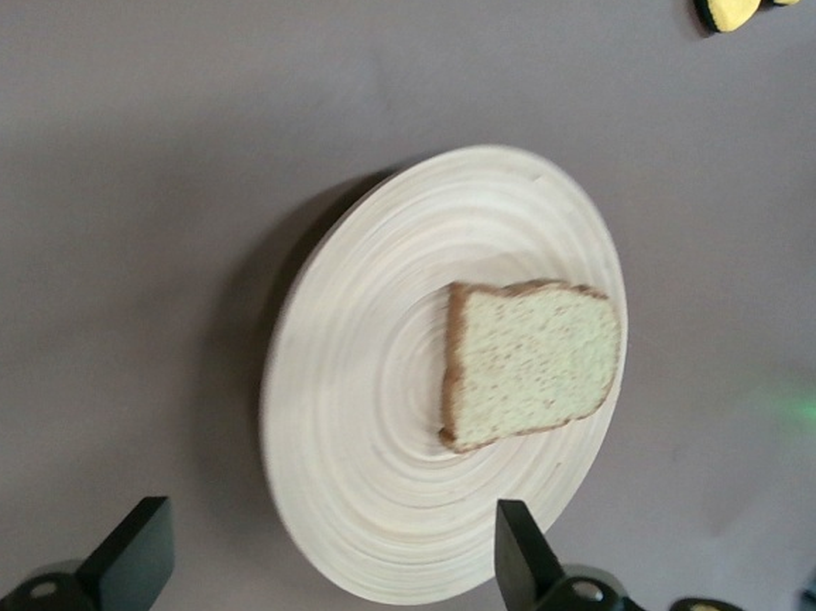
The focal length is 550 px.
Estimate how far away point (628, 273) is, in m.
0.499
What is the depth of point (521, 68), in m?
0.385
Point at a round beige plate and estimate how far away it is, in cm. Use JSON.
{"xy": [387, 510], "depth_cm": 36.3}
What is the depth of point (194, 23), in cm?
26.7
